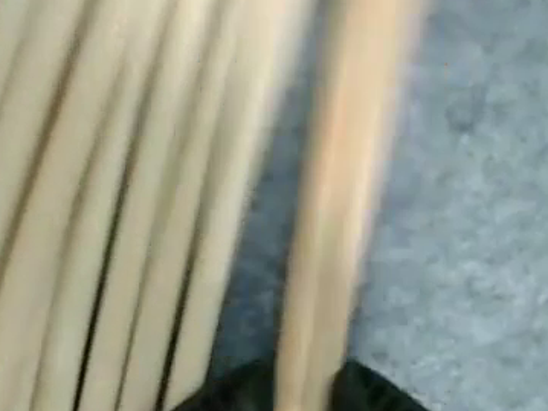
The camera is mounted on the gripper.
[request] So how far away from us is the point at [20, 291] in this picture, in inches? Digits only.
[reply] 4.6
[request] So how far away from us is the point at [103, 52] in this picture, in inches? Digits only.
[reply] 4.5
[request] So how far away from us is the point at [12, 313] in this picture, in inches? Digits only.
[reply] 4.6
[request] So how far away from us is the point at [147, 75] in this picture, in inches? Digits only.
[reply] 4.6
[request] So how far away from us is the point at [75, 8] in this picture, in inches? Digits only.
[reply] 4.5
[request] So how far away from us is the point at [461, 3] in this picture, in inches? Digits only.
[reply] 4.6
